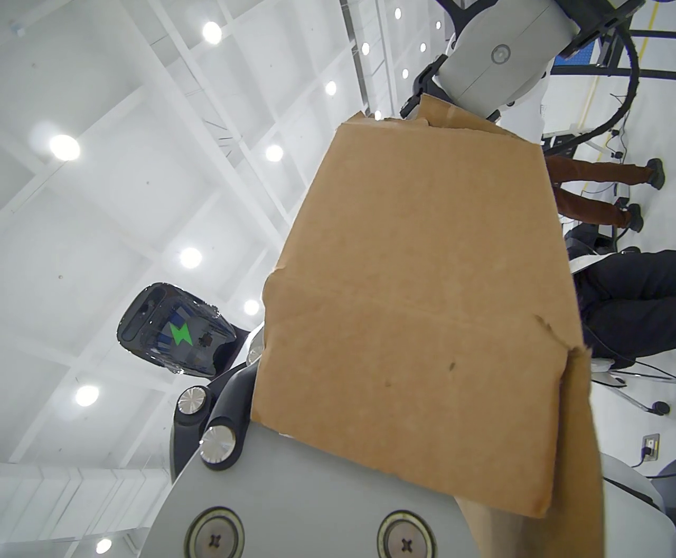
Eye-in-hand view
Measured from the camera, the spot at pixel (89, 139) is 250.1cm away.
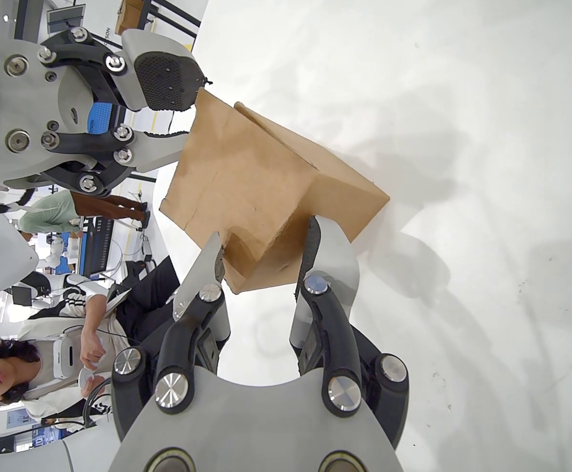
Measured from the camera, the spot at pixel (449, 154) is 12.8cm away.
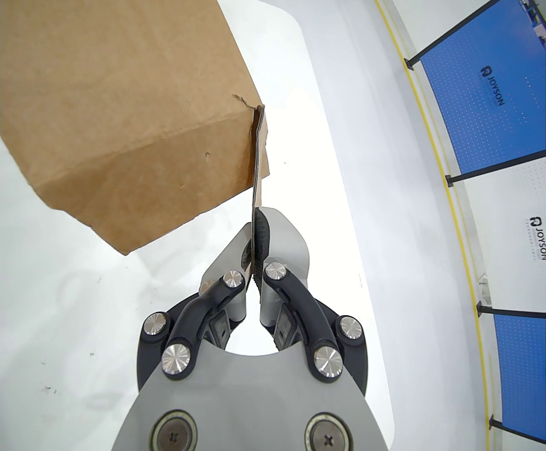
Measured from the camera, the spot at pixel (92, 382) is 21.3cm away.
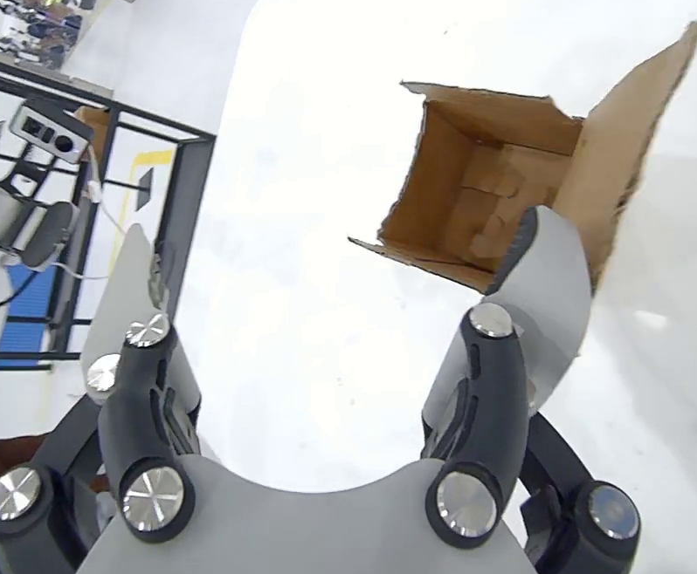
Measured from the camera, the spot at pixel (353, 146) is 38.2cm away.
